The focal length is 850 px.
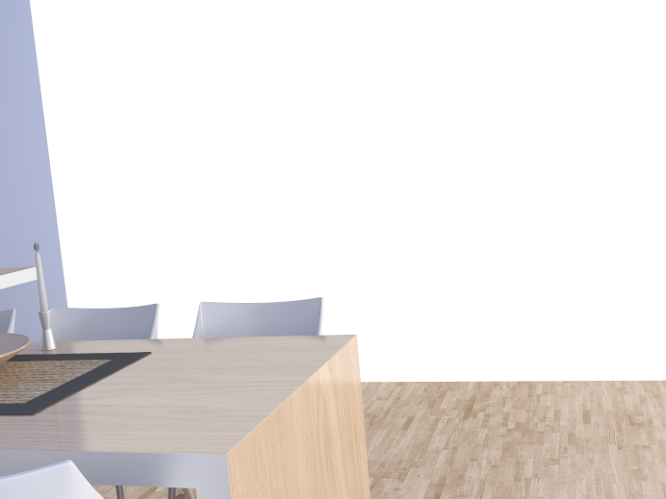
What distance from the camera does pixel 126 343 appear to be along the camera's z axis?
265 centimetres

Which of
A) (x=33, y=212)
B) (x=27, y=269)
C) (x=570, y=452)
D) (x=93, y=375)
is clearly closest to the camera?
(x=93, y=375)

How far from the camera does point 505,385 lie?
4417 millimetres

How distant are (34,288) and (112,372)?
280 centimetres

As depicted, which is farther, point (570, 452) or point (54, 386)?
point (570, 452)

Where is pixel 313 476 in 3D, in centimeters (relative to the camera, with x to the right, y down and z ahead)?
(-5, 54, 203)

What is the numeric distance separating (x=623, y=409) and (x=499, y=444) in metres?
0.71

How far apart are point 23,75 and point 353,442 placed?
342 cm

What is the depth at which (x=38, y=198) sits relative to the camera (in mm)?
4917

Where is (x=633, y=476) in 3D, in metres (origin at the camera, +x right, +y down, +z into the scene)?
(1.09, 0.82, 3.11)

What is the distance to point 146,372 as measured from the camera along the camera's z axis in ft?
7.34

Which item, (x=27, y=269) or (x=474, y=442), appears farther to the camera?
(x=27, y=269)

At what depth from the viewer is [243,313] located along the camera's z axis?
2.90 m

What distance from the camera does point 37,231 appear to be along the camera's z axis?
192 inches

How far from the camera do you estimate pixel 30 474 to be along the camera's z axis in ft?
4.41

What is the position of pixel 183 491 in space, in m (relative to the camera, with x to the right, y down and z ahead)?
(-0.54, 0.87, 3.02)

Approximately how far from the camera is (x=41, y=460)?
5.43 feet

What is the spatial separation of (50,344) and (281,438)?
1.13 m

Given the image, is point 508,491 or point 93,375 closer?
point 93,375

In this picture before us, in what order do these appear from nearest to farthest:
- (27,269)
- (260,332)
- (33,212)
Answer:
(260,332) → (27,269) → (33,212)

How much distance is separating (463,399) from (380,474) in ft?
3.36

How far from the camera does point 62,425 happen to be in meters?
1.81

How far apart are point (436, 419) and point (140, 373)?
2.02m
